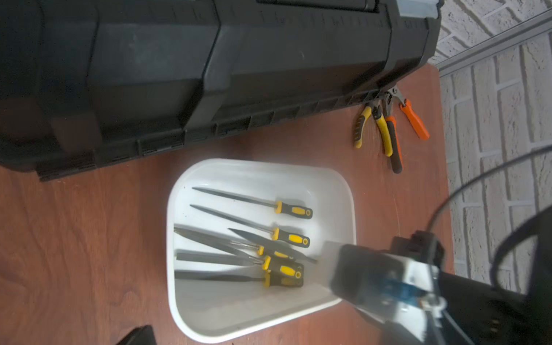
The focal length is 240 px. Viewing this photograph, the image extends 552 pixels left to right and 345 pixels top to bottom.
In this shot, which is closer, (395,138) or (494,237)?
(395,138)

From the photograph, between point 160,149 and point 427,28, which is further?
point 427,28

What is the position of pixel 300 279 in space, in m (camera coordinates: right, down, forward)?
(0.033, 0.139, 0.329)

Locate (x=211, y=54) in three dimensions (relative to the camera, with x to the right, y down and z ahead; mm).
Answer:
(-34, -57, 132)

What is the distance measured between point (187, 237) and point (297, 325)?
204mm

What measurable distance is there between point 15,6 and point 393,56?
260 millimetres

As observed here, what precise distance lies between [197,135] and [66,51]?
0.102m

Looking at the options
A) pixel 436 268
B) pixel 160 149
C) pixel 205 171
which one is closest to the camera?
pixel 160 149

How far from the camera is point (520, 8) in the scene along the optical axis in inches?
22.21

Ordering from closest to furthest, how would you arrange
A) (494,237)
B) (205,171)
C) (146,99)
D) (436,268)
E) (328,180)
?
(146,99) → (436,268) → (205,171) → (328,180) → (494,237)

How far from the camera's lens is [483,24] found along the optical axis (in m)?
0.602

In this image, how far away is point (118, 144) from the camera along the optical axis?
0.512 feet

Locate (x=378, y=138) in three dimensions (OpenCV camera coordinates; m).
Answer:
(0.206, -0.061, 0.511)

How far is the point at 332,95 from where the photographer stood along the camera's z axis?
0.272 meters

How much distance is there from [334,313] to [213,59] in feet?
1.285

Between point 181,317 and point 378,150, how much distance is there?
0.448m

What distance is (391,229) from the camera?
0.499m

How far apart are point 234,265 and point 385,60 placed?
0.265 metres

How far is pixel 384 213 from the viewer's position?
0.493 meters

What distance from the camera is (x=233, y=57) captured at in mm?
141

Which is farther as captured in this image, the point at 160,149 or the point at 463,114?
the point at 463,114

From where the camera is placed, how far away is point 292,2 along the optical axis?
0.528 feet

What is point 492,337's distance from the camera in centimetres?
16.8
